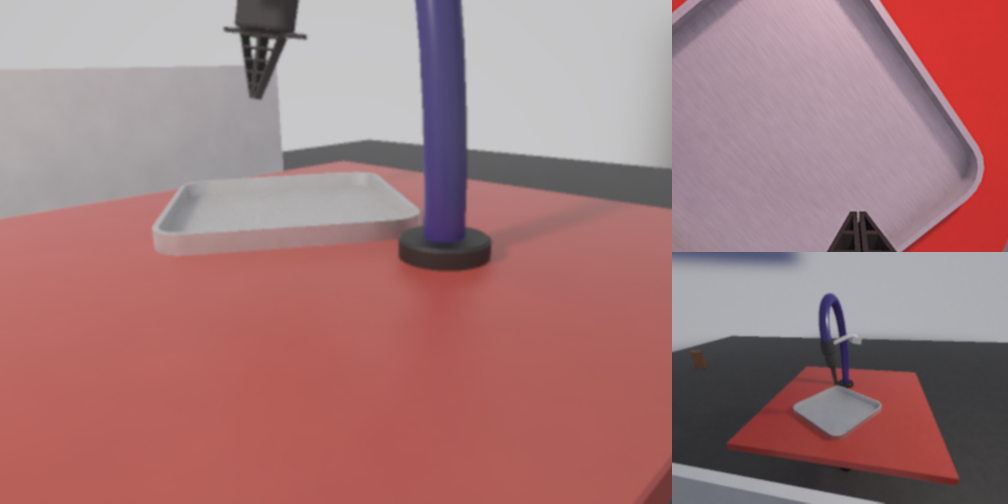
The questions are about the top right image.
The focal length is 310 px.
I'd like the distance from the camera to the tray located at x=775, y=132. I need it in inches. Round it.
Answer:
It's roughly 12in from the lens.
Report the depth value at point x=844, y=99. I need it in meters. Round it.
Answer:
It's 0.30m away.
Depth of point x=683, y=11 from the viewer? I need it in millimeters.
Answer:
About 252mm.
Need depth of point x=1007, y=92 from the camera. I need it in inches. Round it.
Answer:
13in from the camera.
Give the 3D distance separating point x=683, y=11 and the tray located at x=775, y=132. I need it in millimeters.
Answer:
Estimated: 124mm.
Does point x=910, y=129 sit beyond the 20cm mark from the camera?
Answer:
yes
